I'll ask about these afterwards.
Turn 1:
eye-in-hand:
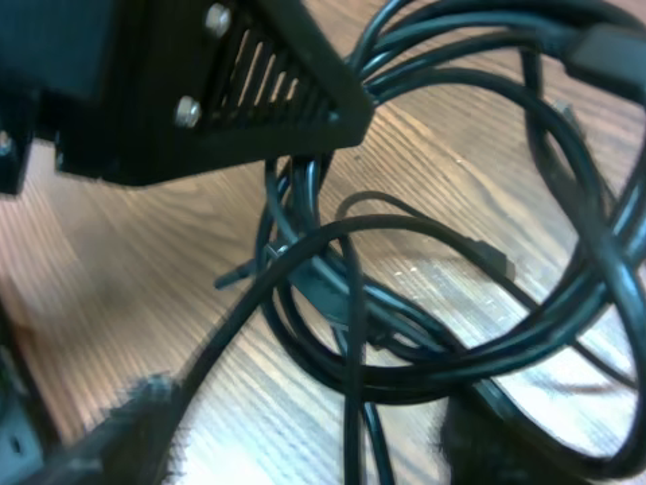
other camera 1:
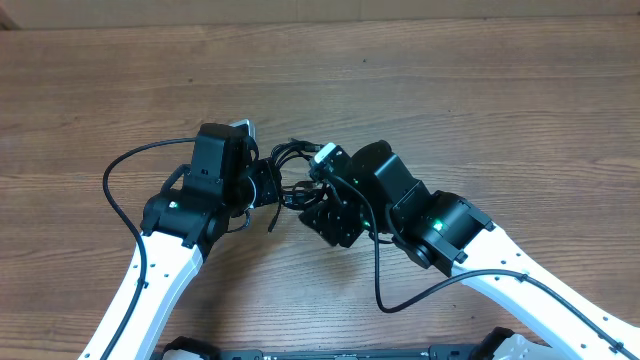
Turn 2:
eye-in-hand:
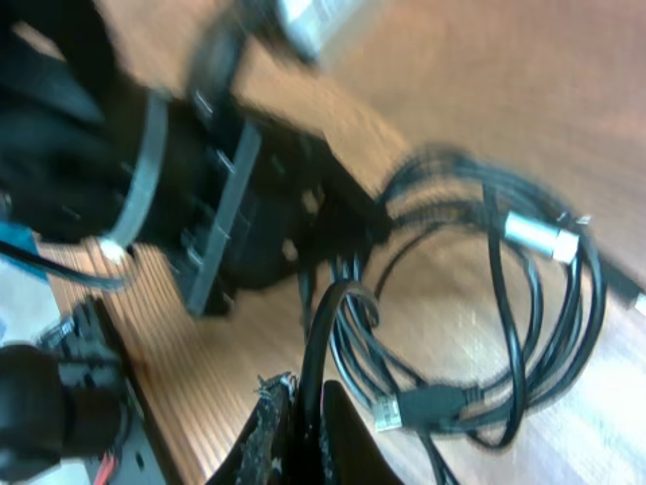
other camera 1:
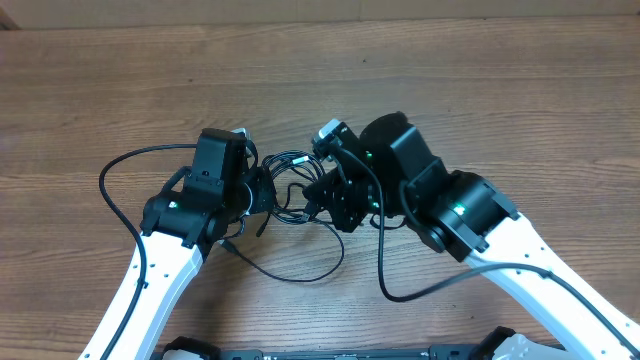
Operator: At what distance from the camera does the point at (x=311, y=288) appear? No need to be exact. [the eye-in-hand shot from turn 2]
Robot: 40 centimeters or so.
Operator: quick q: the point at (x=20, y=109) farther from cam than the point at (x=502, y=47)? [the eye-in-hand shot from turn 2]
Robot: nope
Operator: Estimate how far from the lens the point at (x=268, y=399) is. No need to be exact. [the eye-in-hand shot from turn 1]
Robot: It's 30 centimeters away.
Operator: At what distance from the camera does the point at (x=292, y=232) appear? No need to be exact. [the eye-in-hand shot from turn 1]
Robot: About 14 centimeters.
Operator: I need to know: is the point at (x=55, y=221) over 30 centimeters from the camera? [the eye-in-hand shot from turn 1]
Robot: yep
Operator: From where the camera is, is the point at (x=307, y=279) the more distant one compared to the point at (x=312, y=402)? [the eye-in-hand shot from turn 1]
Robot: nope
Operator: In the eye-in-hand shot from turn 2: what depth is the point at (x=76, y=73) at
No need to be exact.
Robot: I'd say 12 centimeters.
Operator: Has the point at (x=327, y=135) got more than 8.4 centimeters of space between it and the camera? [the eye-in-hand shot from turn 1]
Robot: yep
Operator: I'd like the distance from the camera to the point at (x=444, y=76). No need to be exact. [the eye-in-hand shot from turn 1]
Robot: Approximately 14 centimeters.
